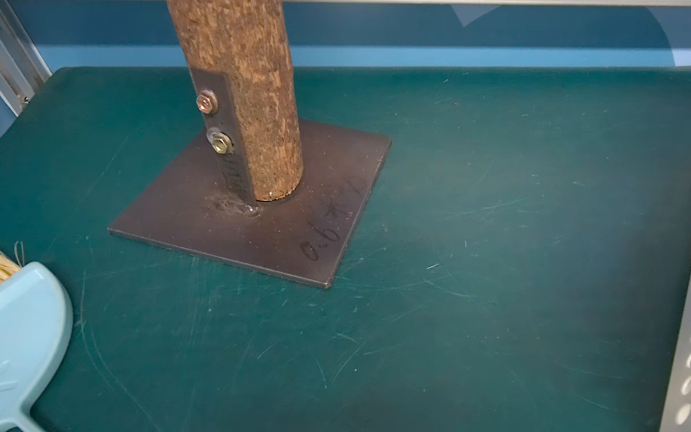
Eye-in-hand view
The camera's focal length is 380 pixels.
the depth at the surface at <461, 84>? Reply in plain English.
The camera is 358 millimeters from the surface at <461, 84>.
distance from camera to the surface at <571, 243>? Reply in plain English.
Roughly 222 millimeters.
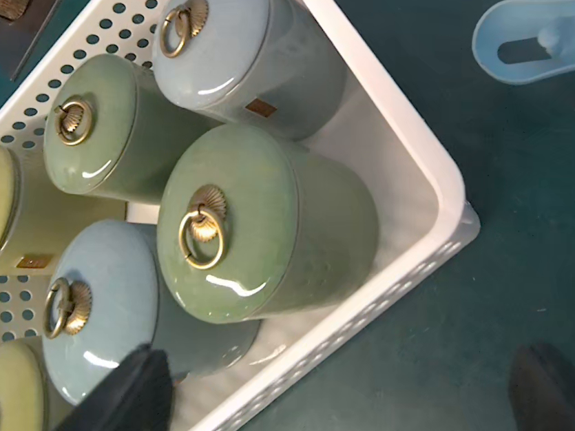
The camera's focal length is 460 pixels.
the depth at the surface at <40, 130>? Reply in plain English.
The camera is 367 millimeters from the surface at <40, 130>.
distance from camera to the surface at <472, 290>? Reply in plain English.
Roughly 230 millimeters.
